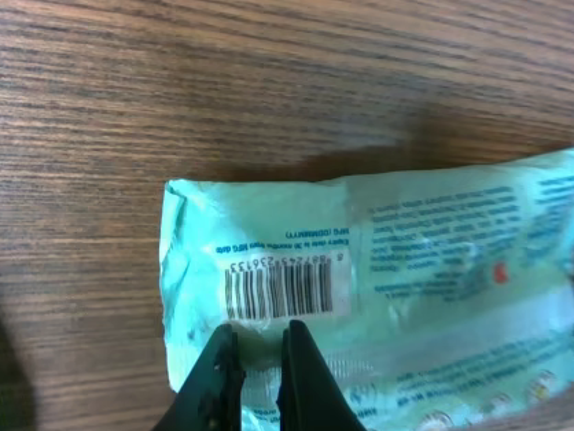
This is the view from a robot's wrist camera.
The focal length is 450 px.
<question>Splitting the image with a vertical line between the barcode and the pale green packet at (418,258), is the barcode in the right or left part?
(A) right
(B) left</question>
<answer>(B)</answer>
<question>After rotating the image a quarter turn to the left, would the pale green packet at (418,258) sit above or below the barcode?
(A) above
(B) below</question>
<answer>(A)</answer>
